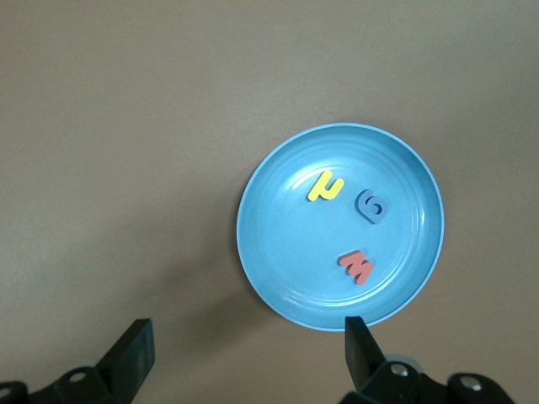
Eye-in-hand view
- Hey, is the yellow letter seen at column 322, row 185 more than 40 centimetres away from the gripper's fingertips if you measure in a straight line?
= No
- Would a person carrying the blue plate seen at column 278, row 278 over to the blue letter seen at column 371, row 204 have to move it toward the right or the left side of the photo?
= right
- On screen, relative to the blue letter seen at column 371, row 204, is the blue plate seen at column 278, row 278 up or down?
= down
